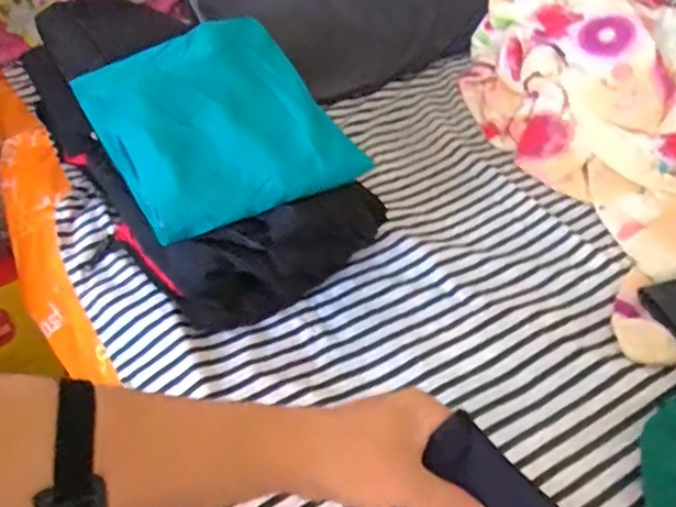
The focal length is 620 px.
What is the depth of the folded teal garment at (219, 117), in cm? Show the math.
Edge pixels: (68, 83), (373, 165)
True size ≈ 36.2 cm
Apparent size = √((373 - 68)² + (165 - 83)²) = 316 px
Distance from the camera = focal length × true size / apparent size = 620 × 36.2 / 316 = 71.0 cm
